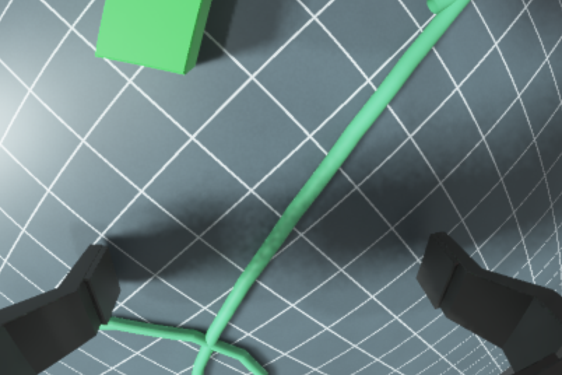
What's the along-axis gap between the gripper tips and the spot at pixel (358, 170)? 0.5cm
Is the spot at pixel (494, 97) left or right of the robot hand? Right
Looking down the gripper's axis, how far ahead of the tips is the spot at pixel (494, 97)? 0.7cm
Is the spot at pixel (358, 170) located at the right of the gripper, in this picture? Yes
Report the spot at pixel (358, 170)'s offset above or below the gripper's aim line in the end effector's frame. Up by 3.0cm
